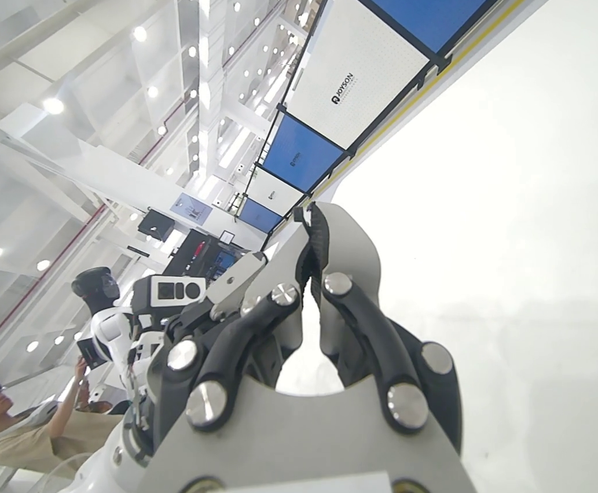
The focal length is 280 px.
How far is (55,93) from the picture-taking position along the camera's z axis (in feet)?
12.201

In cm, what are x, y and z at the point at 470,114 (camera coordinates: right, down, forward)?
(21.1, -16.2, 29.2)

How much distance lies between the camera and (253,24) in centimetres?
560.8

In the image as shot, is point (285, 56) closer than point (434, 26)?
No

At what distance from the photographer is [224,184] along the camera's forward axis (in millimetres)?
5964

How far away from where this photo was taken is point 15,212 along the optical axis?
4278mm

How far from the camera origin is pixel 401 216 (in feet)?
1.093

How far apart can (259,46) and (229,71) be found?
36.60 inches

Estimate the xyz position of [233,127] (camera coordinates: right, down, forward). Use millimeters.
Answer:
(-1447, -2804, 5957)

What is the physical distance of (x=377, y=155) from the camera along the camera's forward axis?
1.723 feet

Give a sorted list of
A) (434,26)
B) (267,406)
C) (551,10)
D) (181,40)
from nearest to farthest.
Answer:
(267,406), (551,10), (434,26), (181,40)

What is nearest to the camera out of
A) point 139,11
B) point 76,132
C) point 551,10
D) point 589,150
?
point 589,150

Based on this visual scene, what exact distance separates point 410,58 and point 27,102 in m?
4.853

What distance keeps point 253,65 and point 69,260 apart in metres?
5.496

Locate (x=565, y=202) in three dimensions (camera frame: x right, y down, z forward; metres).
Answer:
(0.176, -0.029, 0.157)

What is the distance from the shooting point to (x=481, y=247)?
201 millimetres

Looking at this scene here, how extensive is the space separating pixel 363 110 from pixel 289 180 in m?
1.681

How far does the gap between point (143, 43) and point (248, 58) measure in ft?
7.345

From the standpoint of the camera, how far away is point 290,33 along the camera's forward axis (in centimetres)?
567.2

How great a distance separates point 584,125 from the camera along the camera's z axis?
0.163m

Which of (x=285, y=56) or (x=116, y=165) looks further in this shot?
(x=285, y=56)

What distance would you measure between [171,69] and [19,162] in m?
2.886

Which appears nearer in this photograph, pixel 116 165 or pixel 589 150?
pixel 589 150
